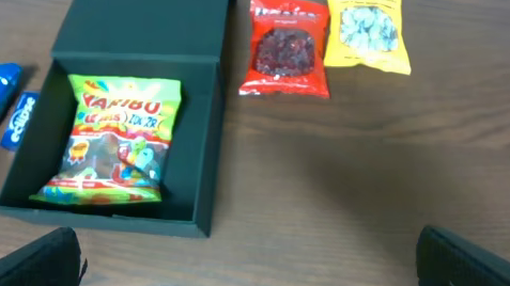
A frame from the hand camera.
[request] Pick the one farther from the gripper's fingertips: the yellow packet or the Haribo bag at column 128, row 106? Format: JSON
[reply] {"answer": "yellow packet"}
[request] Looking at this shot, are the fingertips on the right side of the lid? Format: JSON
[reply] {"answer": true}
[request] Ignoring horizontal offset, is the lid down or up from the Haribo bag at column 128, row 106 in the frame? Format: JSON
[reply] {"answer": "up"}
